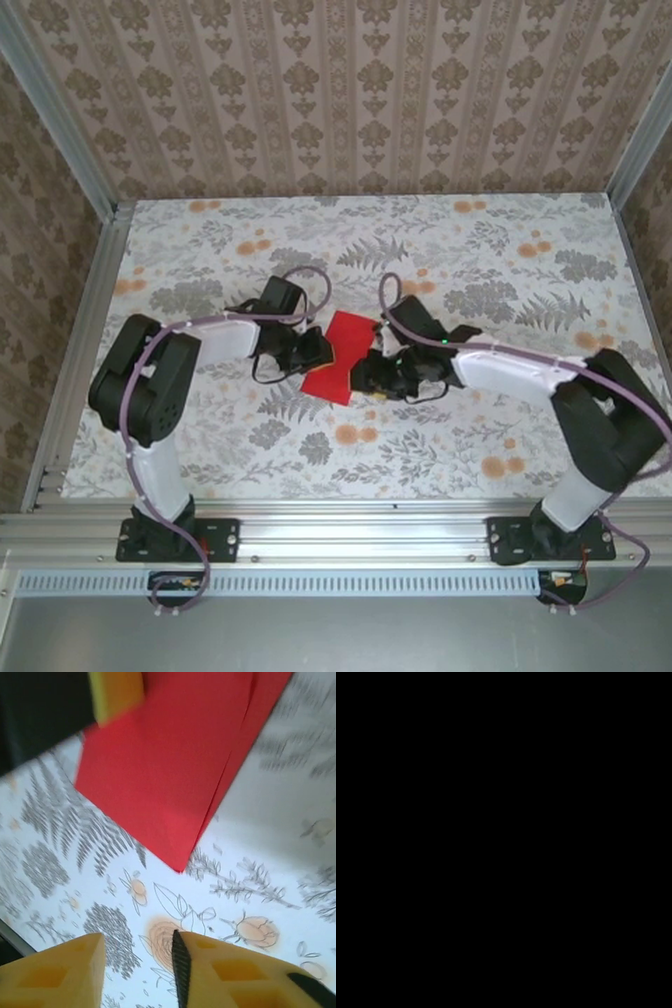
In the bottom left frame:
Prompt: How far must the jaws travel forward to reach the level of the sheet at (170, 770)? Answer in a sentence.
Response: The forward distance from the fingertips along the gripper's axis to the sheet at (170, 770) is 7.0 centimetres.

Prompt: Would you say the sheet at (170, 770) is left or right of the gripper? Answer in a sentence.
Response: To center on the sheet at (170, 770), the arm must translate right.

